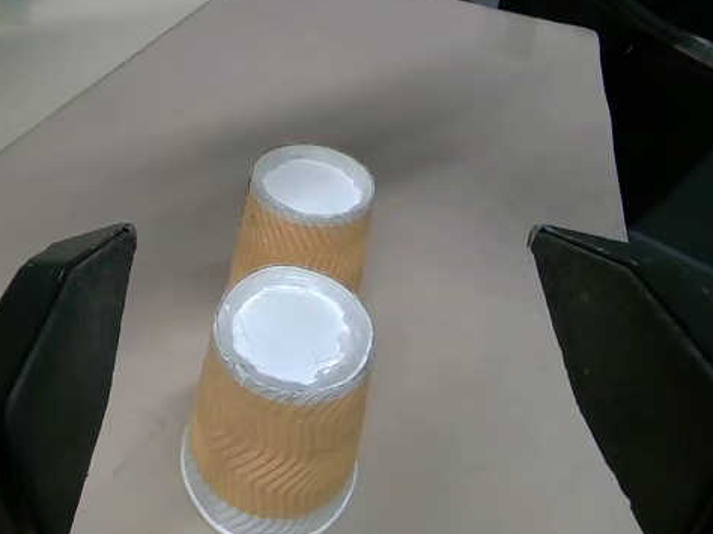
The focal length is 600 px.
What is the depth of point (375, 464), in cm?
23.4
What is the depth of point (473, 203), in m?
0.377
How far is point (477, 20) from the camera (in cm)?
63.7
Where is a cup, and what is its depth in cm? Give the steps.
Location: (270, 447)
Endpoints: (198, 387), (361, 429)
Size in the image = sqrt((361 - 198)**2 + (429 - 387)**2) = 168 px
Physical size ~ 5.5 cm
Distance from the camera = focal length * physical size / size in the image = 600 * 5.5 / 168 = 19.6 cm
